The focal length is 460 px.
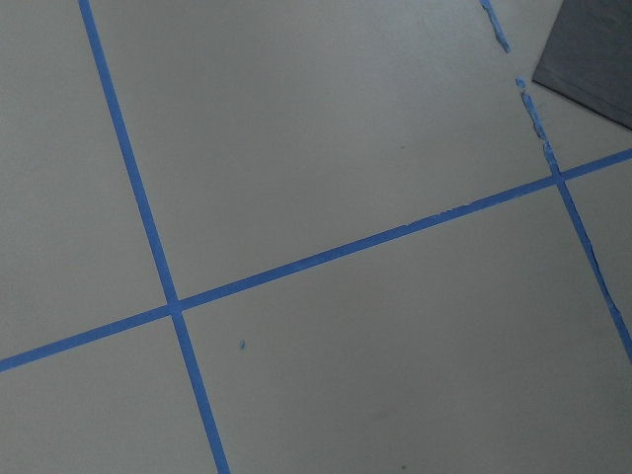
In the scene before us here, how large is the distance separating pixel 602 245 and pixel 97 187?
19.73 inches

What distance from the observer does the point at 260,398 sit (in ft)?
1.372

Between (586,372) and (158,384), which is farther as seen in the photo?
(586,372)

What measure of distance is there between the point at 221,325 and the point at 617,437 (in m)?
0.392

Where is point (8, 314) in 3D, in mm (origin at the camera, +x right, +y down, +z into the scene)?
(-278, 68, 413)

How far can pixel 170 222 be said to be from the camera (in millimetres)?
436

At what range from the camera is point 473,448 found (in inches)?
16.75

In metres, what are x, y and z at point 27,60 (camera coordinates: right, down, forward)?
(-0.284, -0.176, 0.448)

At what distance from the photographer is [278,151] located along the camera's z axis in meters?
0.453

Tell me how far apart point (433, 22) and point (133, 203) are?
1.180 feet

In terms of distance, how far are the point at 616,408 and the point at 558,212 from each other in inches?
7.75

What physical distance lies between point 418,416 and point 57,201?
0.392 metres

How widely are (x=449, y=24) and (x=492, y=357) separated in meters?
0.347

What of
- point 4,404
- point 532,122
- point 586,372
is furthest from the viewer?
point 532,122

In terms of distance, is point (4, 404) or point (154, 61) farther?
point (154, 61)

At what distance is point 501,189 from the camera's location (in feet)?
1.524

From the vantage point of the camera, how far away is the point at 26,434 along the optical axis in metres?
0.399

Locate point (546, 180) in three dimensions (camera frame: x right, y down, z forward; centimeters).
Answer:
(23.5, -6.1, 47.0)

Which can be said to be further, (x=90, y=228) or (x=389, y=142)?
(x=389, y=142)

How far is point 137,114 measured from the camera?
44.9 centimetres

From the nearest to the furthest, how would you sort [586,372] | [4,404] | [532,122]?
[4,404] < [586,372] < [532,122]

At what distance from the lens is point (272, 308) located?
1.413ft

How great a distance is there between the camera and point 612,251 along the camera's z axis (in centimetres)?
46.3
